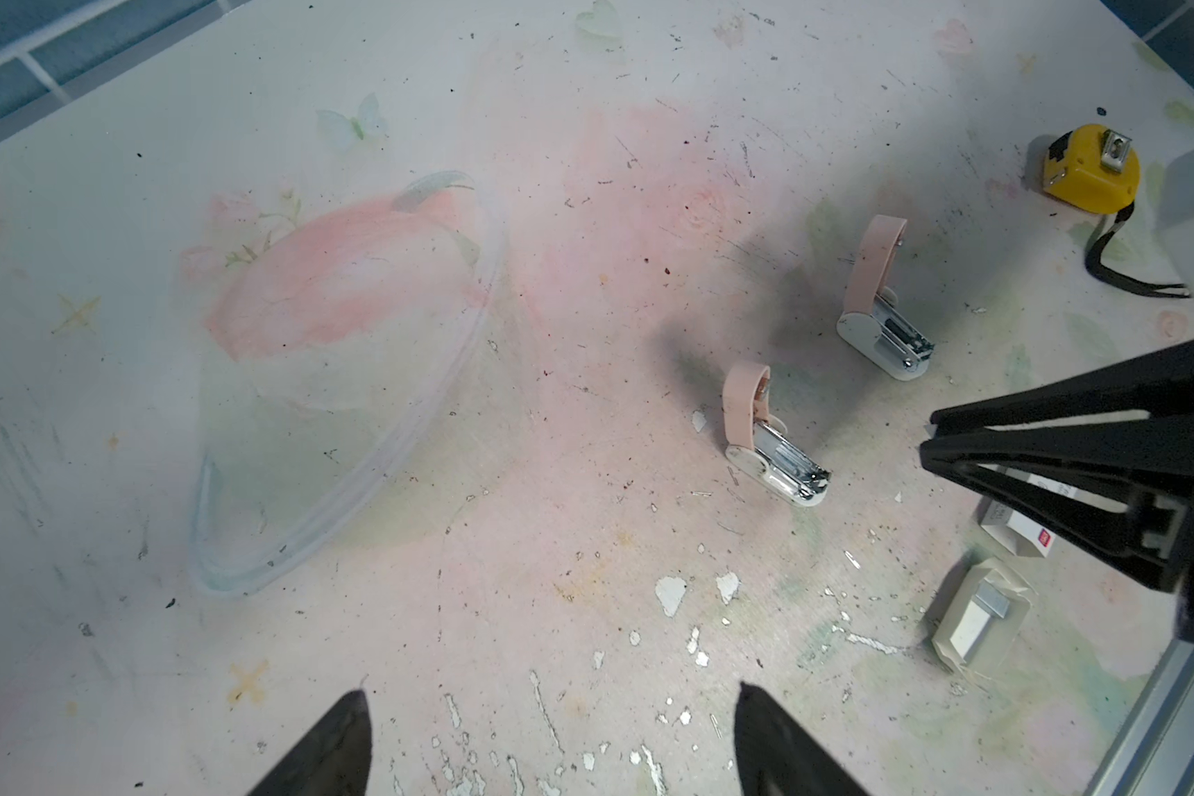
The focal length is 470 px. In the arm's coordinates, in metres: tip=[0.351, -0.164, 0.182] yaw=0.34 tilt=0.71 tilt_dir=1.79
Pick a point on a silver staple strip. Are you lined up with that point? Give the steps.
Silver staple strip: at (993, 601)
Going straight down, the gripper lands at: (512, 612)
Offset right in the picture ≈ 0.298 m
Offset up in the picture ≈ 0.003 m
Picture right, in the arm's axes = (cos(yaw), sin(yaw)) = (cos(0.34), sin(0.34)) = (0.943, 0.333)
Picture up, in the arm's axes = (-sin(yaw), cos(yaw)) = (-0.333, 0.943)
Move = offset right * picture right + offset up * picture up = 0.298 * (0.943, 0.333) + 0.003 * (-0.333, 0.943) = (0.280, 0.102) m
Goal = tip + move = (0.351, -0.164) + (0.280, 0.102) = (0.631, -0.062) m
Length of the move = sqrt(0.280^2 + 0.102^2) = 0.298 m
Lined up (within 0.02 m)? 0.298 >= 0.02, so no
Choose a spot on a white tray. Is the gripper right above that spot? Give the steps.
White tray: at (961, 645)
Going straight down, the gripper lands at: (512, 612)
Offset right in the picture ≈ 0.275 m
Offset up in the picture ≈ -0.021 m
Picture right, in the arm's axes = (cos(yaw), sin(yaw)) = (cos(0.34), sin(0.34)) = (0.943, 0.333)
Picture up, in the arm's axes = (-sin(yaw), cos(yaw)) = (-0.333, 0.943)
Move = offset right * picture right + offset up * picture up = 0.275 * (0.943, 0.333) + (-0.021) * (-0.333, 0.943) = (0.266, 0.072) m
Goal = tip + move = (0.351, -0.164) + (0.266, 0.072) = (0.617, -0.092) m
Length of the move = sqrt(0.266^2 + 0.072^2) = 0.276 m
Lined up (within 0.02 m)? 0.276 >= 0.02, so no
